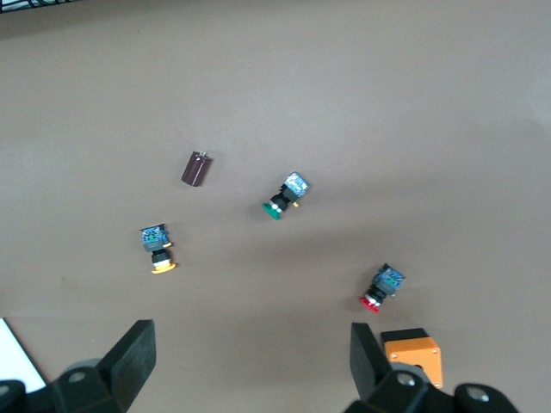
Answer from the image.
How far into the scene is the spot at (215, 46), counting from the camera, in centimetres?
approx. 52.3 centimetres
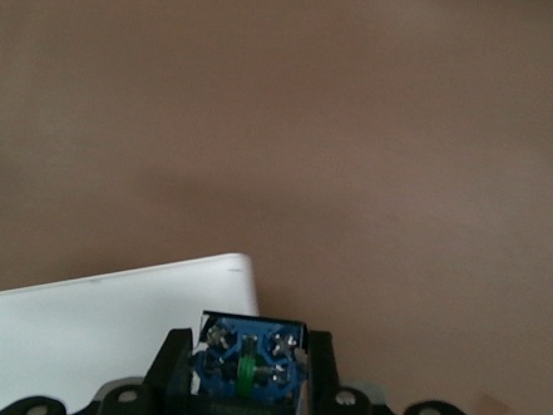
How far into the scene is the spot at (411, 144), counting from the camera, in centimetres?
approx. 49.0 centimetres
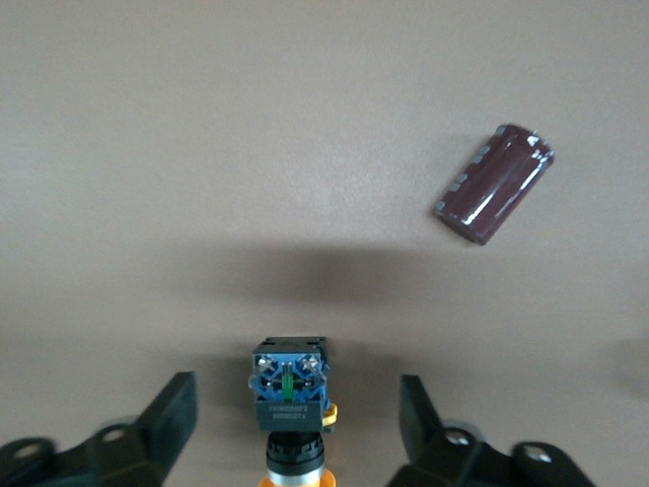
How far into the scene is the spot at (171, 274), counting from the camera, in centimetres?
approx. 21.4 centimetres
